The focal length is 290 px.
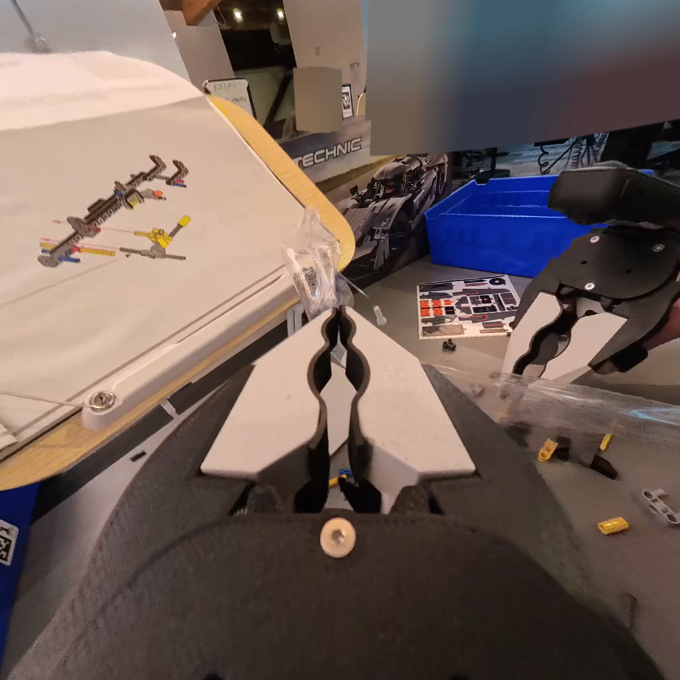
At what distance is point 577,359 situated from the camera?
0.219m

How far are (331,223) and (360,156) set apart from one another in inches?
8.30

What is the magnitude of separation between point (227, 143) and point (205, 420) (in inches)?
11.75

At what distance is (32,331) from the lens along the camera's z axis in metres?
0.166

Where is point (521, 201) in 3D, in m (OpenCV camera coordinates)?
(0.366, -0.279, 0.575)

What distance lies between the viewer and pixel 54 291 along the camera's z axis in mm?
177

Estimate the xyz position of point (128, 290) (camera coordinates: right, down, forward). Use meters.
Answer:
(-0.144, -0.034, 0.194)

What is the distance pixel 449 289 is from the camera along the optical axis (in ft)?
1.620

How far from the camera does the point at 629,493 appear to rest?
8.68 inches

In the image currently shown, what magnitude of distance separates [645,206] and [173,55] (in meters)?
5.184

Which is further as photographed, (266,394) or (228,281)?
(228,281)

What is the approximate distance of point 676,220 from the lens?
185 mm

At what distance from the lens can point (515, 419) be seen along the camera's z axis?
26.4 centimetres

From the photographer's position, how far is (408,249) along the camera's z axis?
578mm

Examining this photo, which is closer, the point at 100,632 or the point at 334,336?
the point at 100,632

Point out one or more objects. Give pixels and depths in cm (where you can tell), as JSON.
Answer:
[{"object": "blue bin", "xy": [489, 235], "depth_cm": 46.4}, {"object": "clear bag", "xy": [574, 401]}, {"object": "instruction booklet", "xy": [121, 235], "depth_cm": 20.6}]

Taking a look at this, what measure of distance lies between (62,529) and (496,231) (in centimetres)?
67.2

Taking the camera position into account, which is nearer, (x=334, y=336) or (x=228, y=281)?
(x=334, y=336)
